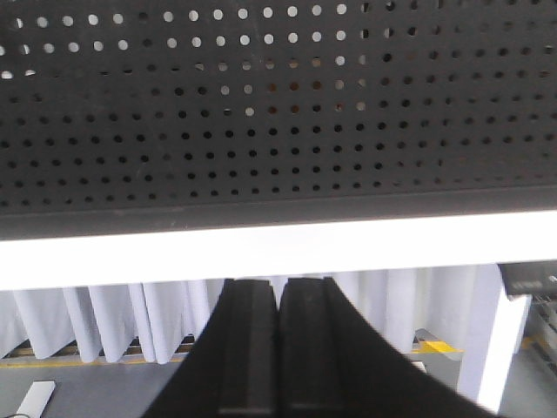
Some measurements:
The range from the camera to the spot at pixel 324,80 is 0.306 meters.
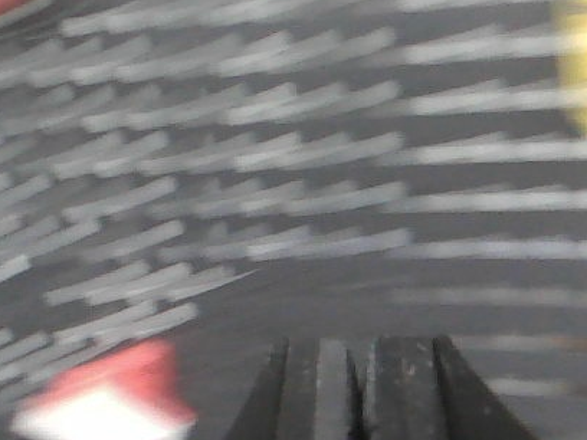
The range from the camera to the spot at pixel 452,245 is 0.225 meters.
